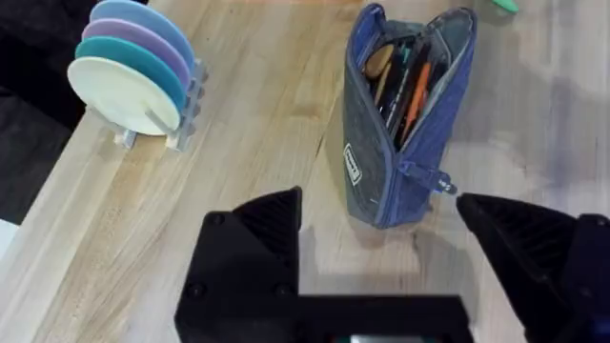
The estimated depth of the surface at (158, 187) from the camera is 40 centimeters.
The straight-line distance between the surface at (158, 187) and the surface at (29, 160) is 149 centimeters.
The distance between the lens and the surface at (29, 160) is 149 centimeters.
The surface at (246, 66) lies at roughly 45 centimeters from the camera.
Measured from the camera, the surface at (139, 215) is 39 centimeters away.
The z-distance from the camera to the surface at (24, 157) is 150 centimeters.
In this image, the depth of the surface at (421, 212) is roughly 33 centimeters.
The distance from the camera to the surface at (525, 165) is 35 centimeters.
